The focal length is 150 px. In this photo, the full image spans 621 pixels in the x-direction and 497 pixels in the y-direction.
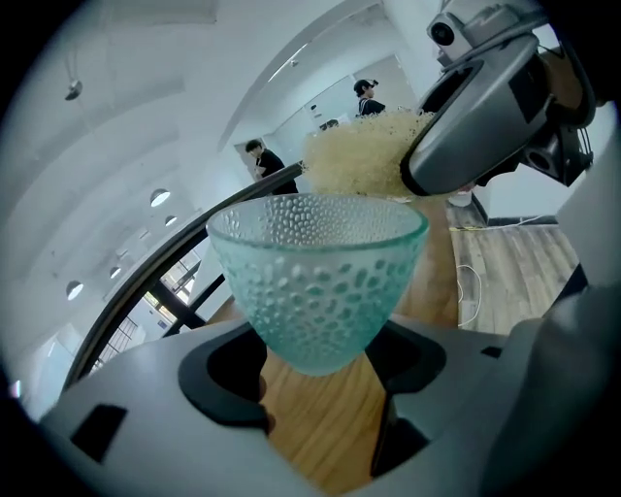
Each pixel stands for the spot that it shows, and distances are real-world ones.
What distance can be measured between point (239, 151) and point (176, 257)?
357.7 cm

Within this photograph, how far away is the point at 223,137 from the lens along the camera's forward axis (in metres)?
1.965

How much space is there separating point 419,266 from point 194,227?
26.45 inches

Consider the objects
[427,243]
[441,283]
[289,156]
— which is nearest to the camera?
[441,283]

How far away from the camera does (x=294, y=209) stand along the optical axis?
121 mm

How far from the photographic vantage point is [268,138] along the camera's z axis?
3.443m

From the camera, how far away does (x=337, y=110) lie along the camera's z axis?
8.979 ft

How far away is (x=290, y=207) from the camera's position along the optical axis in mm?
121

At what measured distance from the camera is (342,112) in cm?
273.6

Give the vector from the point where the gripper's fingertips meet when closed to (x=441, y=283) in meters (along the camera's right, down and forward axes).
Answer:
(0.200, 0.009, 0.077)

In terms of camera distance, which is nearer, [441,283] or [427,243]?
[441,283]

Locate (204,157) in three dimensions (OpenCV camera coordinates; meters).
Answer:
(-2.279, -1.863, 2.429)

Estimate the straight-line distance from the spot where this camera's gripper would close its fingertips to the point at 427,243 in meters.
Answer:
0.297

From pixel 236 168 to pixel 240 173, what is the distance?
13.3 centimetres

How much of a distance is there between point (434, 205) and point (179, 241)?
0.841 metres

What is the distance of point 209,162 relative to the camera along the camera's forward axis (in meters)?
2.514

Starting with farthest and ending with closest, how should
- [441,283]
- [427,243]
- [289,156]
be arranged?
[289,156] → [427,243] → [441,283]

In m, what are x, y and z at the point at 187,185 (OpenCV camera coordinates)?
(-3.761, -1.808, 3.494)

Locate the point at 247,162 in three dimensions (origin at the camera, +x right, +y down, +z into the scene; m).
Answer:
(-1.520, -1.978, 3.074)

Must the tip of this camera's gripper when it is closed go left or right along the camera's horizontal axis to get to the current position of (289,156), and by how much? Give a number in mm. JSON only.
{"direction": "left", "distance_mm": 659}

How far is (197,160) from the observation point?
8.352ft

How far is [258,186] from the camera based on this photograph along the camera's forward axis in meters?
0.649

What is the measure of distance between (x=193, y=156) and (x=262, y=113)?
1.979m

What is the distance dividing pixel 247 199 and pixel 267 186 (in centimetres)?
13.0
